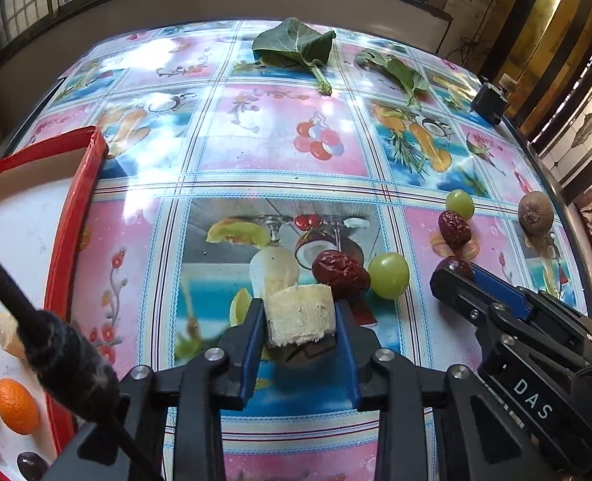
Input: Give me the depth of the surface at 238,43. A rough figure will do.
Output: Roughly 27 centimeters.
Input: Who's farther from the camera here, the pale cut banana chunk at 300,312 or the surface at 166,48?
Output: The surface at 166,48.
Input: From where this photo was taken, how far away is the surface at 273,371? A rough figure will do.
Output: Roughly 12 centimeters.
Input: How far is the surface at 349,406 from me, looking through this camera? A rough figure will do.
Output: Roughly 11 centimeters.
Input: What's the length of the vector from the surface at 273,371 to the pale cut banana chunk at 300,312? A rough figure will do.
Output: Roughly 4 centimeters.
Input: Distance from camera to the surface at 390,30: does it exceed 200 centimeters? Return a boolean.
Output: False
